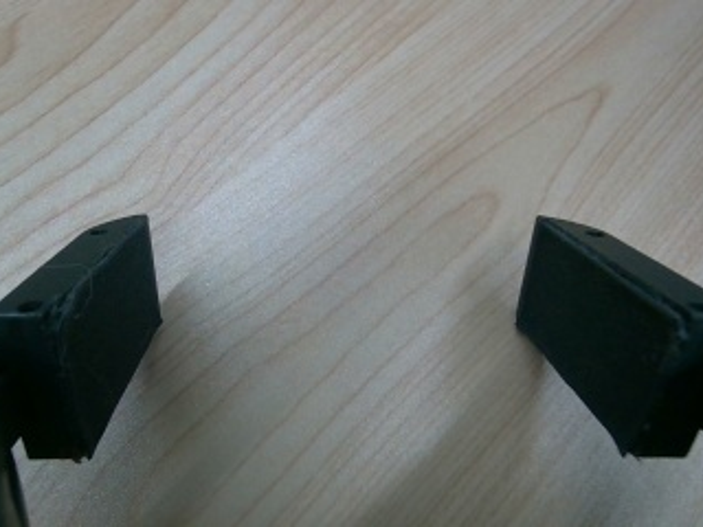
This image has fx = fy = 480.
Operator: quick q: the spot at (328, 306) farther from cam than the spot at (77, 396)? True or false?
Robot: True.
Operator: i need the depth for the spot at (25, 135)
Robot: It's roughly 0.120 meters from the lens.
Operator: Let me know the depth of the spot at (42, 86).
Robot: Roughly 0.126 meters.
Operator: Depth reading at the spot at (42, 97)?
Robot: Around 0.125 meters.
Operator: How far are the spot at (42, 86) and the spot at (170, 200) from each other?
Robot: Roughly 0.054 meters in a straight line.
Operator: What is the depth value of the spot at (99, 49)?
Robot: About 0.132 meters from the camera.
